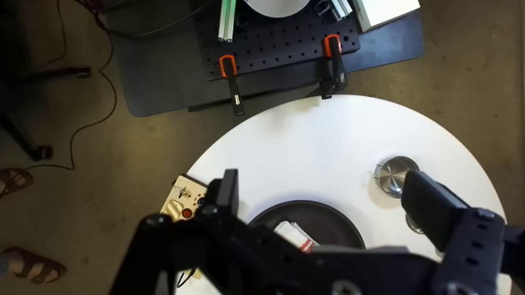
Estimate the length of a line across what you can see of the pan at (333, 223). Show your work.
Actual span ~ 22.0 cm
Edge pixels: (267, 208), (360, 234)
Apparent span = sqrt((360 - 267)**2 + (234 - 208)**2) = 97 px
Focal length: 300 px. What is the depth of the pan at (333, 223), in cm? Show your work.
Depth = focal length * actual span / apparent span = 300 * 22.0 / 97 = 68.0 cm
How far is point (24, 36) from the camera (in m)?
1.547
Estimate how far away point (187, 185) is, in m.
0.723
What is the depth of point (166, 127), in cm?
161.7
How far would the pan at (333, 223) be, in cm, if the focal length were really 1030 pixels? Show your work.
Depth = focal length * actual span / apparent span = 1030 * 22.0 / 97 = 233.6 cm
